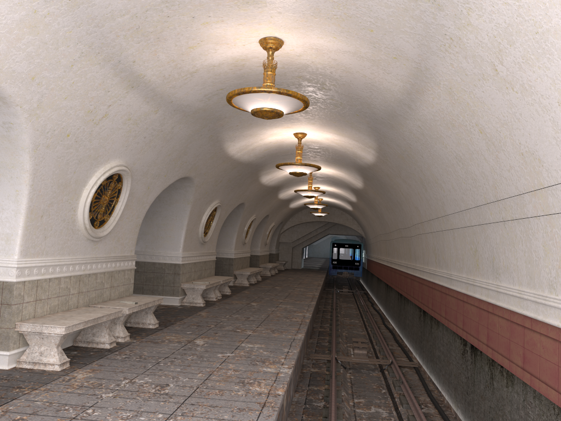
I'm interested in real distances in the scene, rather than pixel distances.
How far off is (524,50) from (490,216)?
2.79 meters

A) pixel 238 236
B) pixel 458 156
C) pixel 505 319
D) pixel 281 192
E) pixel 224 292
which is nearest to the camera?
pixel 505 319

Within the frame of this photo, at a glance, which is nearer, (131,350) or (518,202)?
(518,202)

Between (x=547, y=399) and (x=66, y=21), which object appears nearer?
(x=66, y=21)

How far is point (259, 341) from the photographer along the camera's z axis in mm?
7764

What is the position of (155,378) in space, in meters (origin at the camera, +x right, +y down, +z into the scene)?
(-1.39, 1.87, 5.41)

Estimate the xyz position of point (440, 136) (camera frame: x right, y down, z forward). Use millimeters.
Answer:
(2061, -958, 6269)

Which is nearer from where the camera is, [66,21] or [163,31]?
[66,21]

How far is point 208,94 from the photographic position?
7315 mm

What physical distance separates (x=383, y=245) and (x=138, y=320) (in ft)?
42.2

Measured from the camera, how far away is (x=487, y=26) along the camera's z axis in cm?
365

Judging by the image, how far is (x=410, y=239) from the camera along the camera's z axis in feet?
40.7

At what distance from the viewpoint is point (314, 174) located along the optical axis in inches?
654

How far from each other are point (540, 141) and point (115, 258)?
21.1 feet

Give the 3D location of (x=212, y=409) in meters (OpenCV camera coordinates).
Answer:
(-0.63, 1.85, 4.51)

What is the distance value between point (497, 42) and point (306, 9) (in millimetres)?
2040

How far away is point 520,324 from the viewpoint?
5.16 metres

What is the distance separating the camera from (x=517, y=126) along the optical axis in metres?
4.27

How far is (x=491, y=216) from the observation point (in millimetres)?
5831

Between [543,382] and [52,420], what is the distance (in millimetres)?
4375

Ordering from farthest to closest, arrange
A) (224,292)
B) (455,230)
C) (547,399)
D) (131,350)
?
(224,292) → (455,230) → (131,350) → (547,399)

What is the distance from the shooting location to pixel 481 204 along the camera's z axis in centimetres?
610

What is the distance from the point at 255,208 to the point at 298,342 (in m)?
10.8
